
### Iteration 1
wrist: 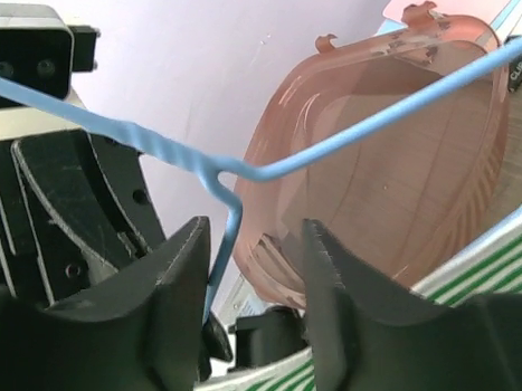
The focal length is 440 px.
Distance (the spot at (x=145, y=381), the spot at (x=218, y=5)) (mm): 646
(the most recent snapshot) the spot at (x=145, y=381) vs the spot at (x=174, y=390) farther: spot at (x=174, y=390)

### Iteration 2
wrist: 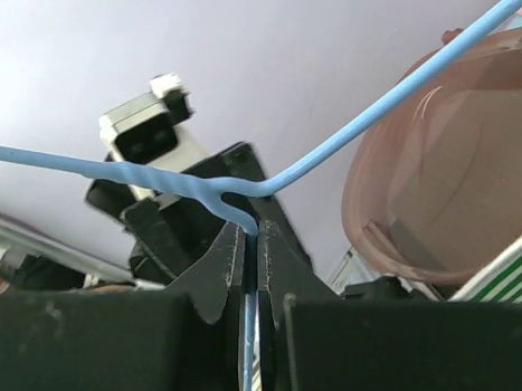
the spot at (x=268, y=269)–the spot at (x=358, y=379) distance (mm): 67

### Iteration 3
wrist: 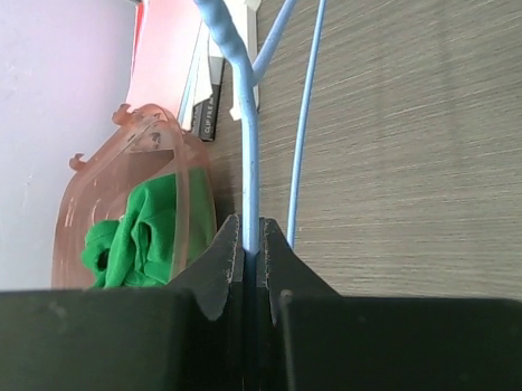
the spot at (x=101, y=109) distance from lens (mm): 864

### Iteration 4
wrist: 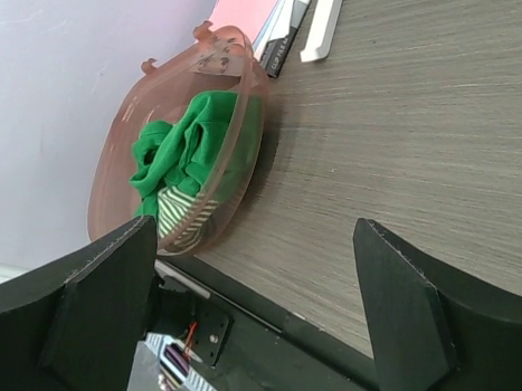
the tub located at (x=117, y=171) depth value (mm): 840
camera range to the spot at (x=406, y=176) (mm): 450
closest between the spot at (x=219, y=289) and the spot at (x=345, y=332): spot at (x=345, y=332)
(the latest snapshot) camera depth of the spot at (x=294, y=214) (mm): 557
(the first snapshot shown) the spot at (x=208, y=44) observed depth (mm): 652
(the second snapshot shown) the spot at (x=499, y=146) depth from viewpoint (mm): 615
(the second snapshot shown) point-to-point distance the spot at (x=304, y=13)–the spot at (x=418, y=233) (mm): 391
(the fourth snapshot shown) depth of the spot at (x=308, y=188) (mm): 551
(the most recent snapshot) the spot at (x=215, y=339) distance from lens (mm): 586
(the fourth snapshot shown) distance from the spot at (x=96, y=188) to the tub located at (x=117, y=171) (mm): 53
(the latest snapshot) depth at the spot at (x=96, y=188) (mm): 812
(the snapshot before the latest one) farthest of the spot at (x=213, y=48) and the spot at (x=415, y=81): spot at (x=213, y=48)
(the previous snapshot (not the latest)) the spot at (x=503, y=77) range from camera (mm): 341
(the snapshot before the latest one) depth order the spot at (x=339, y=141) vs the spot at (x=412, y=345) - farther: spot at (x=339, y=141)
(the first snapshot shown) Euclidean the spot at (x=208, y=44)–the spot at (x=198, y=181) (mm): 219
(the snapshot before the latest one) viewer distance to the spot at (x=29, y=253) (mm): 758
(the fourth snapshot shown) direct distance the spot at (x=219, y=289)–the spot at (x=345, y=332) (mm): 234
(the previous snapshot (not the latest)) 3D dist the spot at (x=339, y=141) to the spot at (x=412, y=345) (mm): 439
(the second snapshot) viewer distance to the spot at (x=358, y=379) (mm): 32
